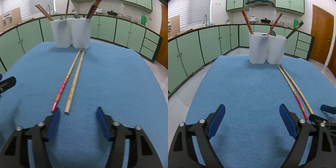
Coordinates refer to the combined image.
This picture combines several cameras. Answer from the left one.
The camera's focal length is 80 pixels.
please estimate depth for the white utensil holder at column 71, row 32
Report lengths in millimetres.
241 mm
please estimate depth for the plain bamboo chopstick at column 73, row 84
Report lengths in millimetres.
153 mm
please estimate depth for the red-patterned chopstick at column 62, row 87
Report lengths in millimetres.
147 mm
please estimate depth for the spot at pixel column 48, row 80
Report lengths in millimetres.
166 mm
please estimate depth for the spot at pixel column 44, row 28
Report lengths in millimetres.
1081 mm
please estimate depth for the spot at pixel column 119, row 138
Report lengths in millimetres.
52 mm
